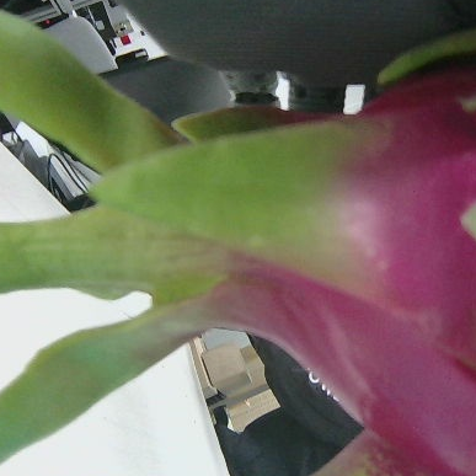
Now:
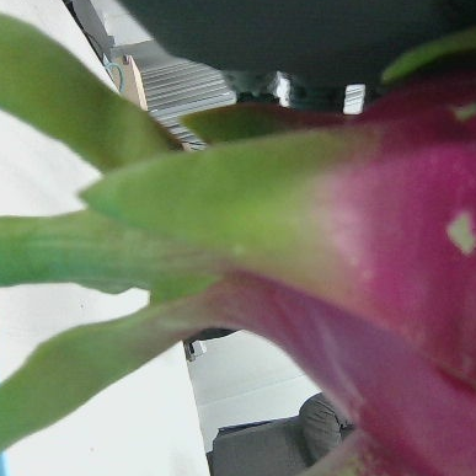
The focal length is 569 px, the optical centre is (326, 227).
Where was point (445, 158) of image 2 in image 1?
moved
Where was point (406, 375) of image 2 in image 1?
moved
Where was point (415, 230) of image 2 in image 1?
moved
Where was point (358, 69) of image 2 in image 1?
on the gripper
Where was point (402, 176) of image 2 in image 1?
moved
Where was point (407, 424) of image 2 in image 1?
moved
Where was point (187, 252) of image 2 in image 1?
moved
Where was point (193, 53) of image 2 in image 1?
on the gripper
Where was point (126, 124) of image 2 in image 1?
moved
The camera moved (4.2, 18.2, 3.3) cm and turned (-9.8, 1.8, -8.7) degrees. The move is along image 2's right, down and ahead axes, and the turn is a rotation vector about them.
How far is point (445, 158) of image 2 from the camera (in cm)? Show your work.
Same point in image 1: it moved, so can't triangulate
Depth ≈ 7.9 cm
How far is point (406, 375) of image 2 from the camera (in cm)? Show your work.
Same point in image 1: it moved, so can't triangulate
Depth ≈ 9.0 cm
